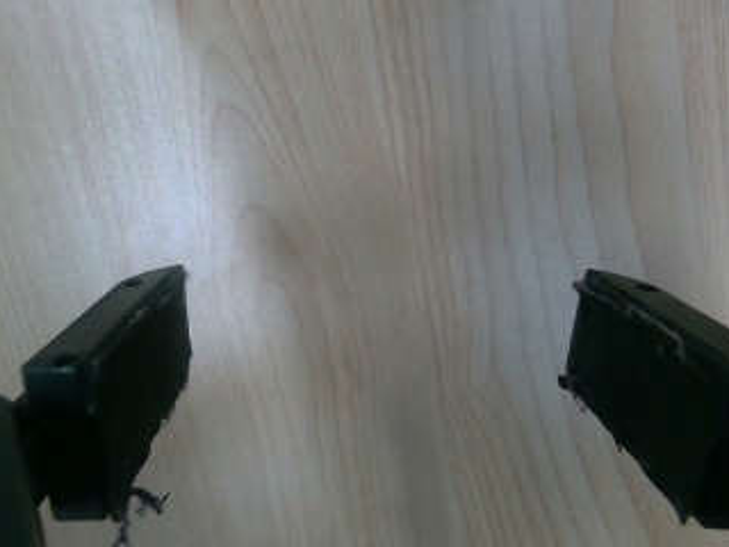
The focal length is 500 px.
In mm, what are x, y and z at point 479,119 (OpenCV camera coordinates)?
(33, -44, 144)

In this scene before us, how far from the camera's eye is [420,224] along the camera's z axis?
0.148 meters

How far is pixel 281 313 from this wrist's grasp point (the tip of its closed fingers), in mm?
46

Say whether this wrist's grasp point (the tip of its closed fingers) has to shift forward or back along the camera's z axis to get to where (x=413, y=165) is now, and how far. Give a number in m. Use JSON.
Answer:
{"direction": "forward", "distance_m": 0.032}

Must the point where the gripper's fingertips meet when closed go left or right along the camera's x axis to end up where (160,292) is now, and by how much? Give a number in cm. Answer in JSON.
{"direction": "left", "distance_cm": 3.6}

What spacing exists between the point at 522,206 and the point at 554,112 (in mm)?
28

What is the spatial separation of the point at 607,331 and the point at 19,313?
0.157 m

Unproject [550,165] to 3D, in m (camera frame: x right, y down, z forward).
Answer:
(0.054, -0.032, 0.148)

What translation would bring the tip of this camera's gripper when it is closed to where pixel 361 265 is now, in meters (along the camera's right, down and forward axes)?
(-0.002, -0.009, 0.036)

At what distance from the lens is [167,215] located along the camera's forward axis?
141 mm

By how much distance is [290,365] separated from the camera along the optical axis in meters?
0.153

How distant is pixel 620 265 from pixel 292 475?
0.401 feet

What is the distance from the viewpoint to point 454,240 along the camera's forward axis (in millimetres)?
150

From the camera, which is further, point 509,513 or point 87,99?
point 509,513

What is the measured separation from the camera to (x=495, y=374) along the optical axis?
0.524 feet

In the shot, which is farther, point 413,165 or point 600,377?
point 413,165

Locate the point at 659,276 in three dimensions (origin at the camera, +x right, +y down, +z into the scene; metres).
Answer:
(0.091, 0.001, 0.159)

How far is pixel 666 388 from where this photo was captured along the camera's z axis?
78mm

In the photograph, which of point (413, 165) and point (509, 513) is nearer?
point (413, 165)

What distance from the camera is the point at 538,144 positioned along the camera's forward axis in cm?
14.7

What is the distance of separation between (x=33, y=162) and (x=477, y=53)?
130 mm

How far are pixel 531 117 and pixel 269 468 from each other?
0.134 meters

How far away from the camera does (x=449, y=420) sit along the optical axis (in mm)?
161

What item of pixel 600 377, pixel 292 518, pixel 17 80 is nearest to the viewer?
pixel 600 377

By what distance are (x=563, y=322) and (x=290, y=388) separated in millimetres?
88

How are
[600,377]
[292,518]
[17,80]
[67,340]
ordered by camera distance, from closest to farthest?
[67,340] → [600,377] → [17,80] → [292,518]

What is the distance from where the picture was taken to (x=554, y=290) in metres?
0.156
